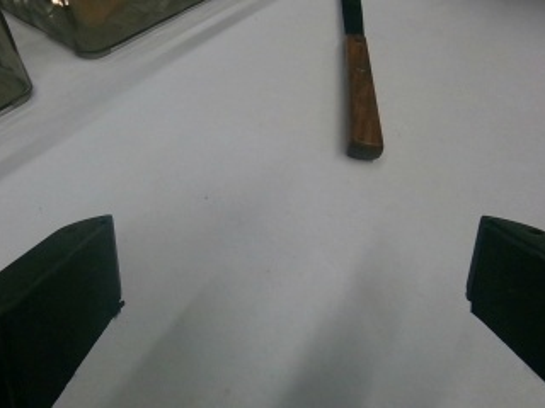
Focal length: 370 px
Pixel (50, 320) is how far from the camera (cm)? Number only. 6.2
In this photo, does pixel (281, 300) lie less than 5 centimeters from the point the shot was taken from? no
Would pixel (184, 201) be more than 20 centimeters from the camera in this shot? no
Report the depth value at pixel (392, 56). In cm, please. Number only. 23.4
